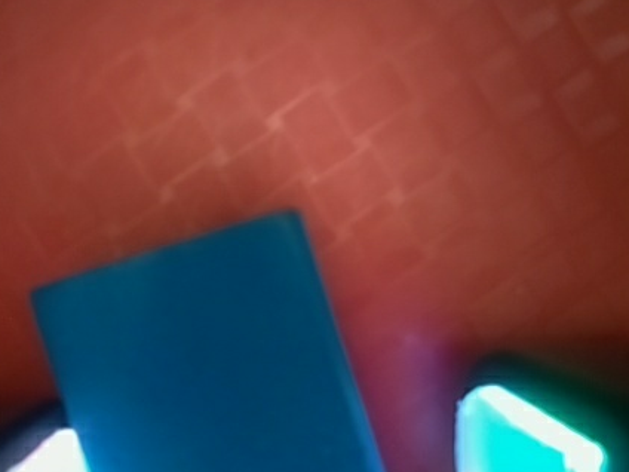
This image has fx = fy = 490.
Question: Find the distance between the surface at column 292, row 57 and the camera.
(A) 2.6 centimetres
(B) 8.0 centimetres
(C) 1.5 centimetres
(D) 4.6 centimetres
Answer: B

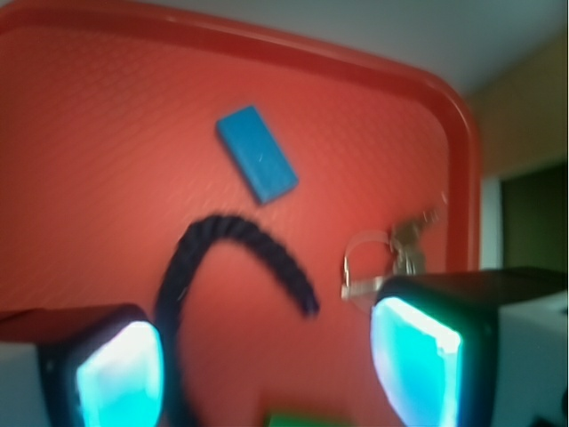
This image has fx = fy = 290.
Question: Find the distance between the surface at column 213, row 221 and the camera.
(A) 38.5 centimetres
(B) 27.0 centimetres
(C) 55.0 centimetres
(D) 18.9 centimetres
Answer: D

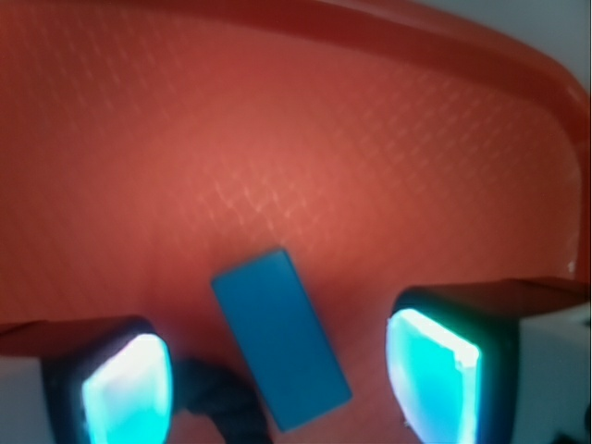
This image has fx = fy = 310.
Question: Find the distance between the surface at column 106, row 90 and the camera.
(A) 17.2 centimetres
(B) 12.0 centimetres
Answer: B

